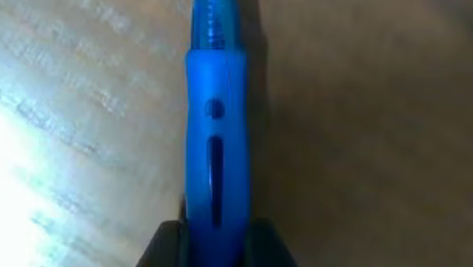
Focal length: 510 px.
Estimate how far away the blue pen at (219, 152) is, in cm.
9.2
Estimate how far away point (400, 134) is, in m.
0.10
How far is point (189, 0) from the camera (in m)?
0.10
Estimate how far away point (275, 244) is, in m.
0.08
